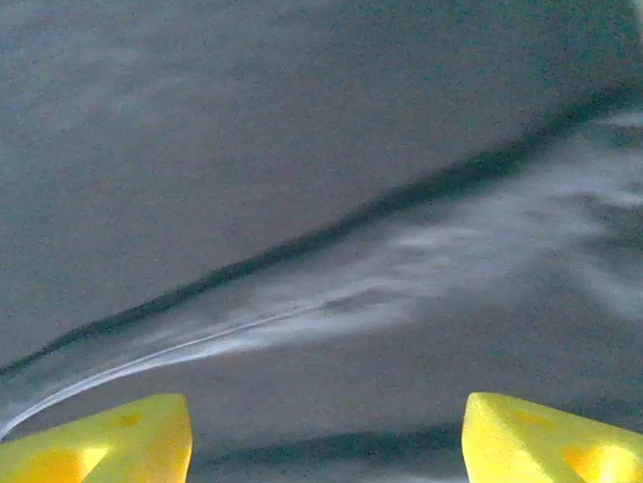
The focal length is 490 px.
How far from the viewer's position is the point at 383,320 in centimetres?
21.6

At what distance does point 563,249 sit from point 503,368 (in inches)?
2.13

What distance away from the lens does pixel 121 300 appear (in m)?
0.276

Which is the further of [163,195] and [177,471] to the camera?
[163,195]

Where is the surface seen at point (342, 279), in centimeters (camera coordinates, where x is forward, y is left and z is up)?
(22.0, -0.9, -1.7)

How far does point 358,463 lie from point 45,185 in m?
0.232

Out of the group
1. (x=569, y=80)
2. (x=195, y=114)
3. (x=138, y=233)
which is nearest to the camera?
(x=569, y=80)

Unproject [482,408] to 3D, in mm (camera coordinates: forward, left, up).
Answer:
(83, -27, -28)

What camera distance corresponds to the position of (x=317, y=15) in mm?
200

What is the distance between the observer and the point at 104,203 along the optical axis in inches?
10.52

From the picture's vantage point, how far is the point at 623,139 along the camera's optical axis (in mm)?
167

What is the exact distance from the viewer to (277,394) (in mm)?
247

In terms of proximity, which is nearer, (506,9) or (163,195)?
(506,9)

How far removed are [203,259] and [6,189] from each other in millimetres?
148

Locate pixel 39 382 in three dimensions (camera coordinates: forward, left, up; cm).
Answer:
(32.2, 18.7, -9.3)

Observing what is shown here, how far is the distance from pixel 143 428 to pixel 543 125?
0.535ft

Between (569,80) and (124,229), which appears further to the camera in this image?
(124,229)

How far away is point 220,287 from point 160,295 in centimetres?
4.0

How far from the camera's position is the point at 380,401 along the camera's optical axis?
8.82 inches

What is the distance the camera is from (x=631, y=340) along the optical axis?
178 mm

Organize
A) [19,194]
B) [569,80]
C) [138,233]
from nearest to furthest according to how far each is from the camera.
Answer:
1. [569,80]
2. [138,233]
3. [19,194]

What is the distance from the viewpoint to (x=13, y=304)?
31.7cm

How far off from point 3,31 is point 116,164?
0.353 feet
